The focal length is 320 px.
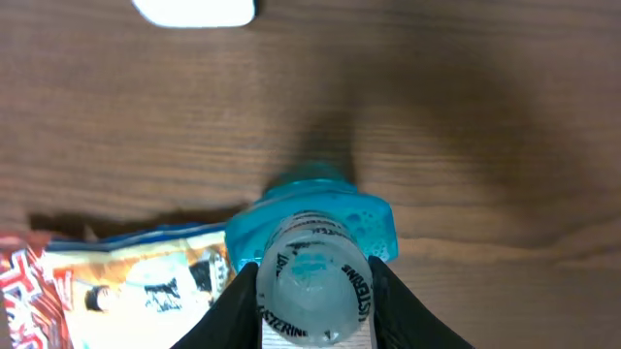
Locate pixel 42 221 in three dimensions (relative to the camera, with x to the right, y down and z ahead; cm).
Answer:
(-21.8, 4.0, 25.5)

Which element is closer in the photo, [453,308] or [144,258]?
[144,258]

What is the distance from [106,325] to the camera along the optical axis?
208 millimetres

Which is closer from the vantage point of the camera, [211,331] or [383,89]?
[211,331]

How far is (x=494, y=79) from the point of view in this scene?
26.5cm

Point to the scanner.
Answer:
[194,10]

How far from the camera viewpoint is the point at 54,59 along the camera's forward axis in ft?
0.87

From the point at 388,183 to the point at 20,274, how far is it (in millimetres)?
279

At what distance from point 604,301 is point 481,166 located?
0.480 feet

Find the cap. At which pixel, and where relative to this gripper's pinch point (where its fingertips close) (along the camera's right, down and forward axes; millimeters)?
(315,276), offset (2, -9, -16)

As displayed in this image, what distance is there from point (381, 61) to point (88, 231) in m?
0.28

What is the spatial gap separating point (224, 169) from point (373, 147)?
0.406 feet

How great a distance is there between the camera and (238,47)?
26.5 cm

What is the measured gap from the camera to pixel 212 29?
0.27 metres

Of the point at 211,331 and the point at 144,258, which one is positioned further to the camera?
the point at 144,258

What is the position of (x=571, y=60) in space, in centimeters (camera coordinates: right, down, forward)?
(22.6, -9.6, 26.7)

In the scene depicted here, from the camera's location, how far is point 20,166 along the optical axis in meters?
0.26

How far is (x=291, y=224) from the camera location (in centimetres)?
9.5

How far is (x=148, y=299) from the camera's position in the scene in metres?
0.21
